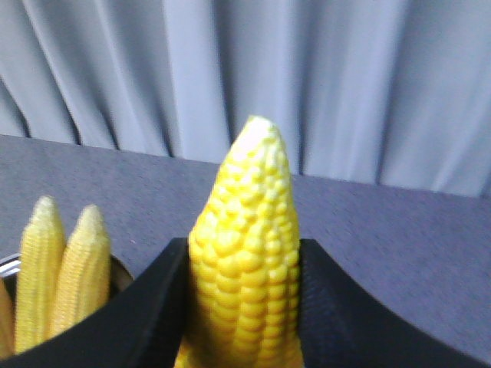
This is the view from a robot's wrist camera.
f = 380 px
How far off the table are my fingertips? 36.4 cm
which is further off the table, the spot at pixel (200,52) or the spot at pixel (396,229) The spot at pixel (200,52)
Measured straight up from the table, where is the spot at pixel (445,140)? 9.7 cm
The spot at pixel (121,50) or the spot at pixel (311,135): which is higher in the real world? The spot at pixel (121,50)
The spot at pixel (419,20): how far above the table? 27.6 cm
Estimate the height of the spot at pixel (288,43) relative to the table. 24.7 cm
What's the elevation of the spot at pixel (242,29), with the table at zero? 25.4 cm
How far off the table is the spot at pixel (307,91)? 16.6 cm
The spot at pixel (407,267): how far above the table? 0.0 cm
